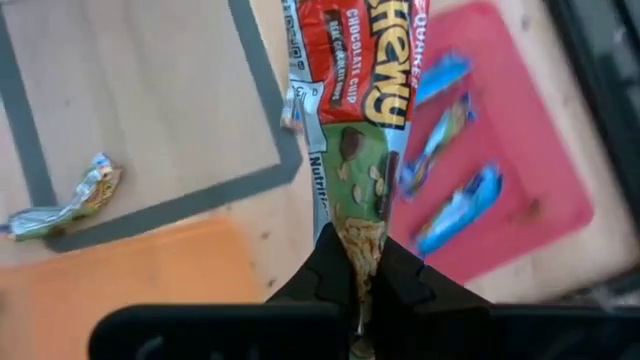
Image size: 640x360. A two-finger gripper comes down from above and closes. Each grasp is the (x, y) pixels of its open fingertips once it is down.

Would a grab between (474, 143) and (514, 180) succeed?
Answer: No

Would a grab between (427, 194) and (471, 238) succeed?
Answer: Yes

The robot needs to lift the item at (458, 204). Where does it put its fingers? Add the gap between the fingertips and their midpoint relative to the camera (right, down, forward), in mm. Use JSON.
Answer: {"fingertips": [[438, 194], [469, 229]], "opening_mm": 52, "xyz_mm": [149, 34, 363]}

